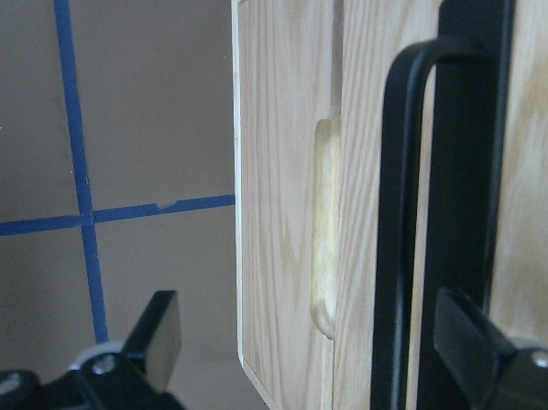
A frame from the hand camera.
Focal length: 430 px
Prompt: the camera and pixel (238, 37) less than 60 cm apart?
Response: yes

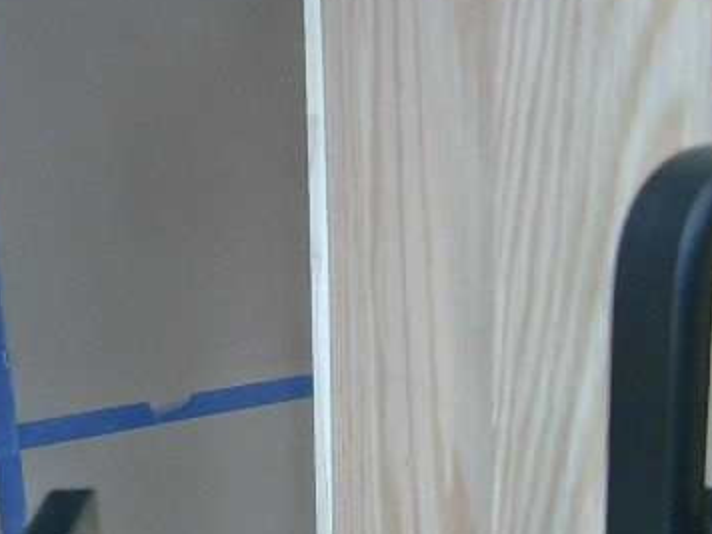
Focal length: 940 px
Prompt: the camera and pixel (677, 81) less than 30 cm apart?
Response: yes

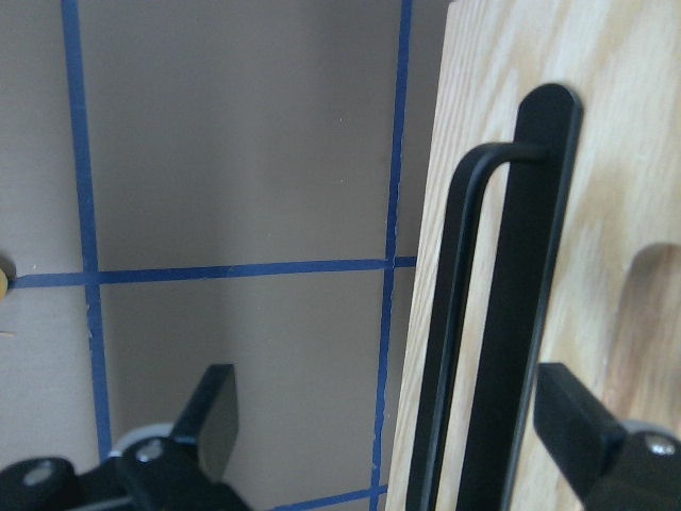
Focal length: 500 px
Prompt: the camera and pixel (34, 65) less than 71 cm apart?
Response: yes

